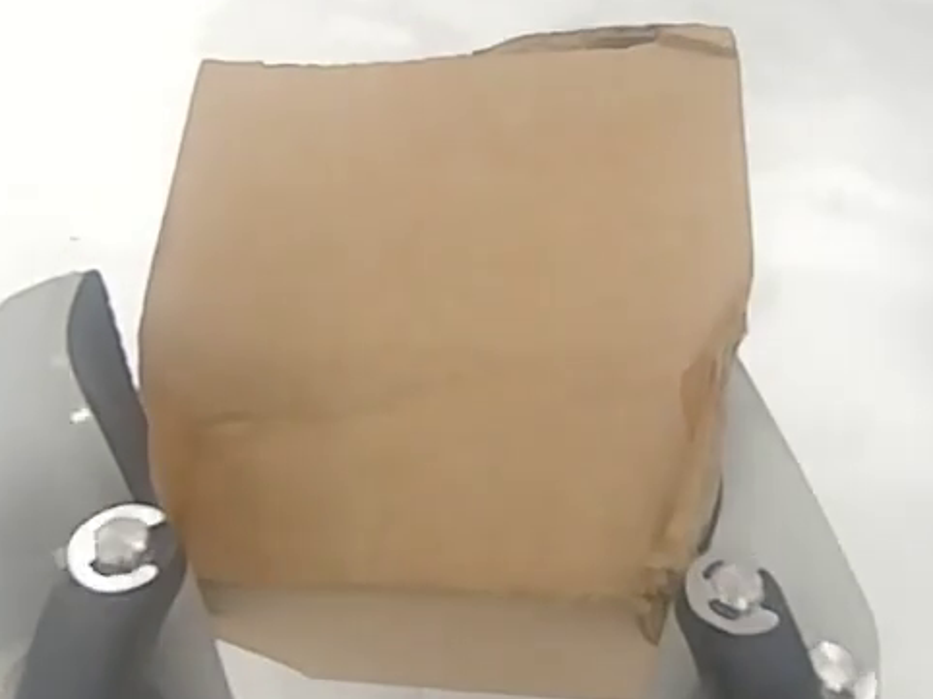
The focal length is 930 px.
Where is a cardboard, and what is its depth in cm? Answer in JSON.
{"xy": [442, 330], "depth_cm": 10.5}
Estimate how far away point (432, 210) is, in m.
0.112
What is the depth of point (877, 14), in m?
0.368
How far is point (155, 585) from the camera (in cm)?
8.7
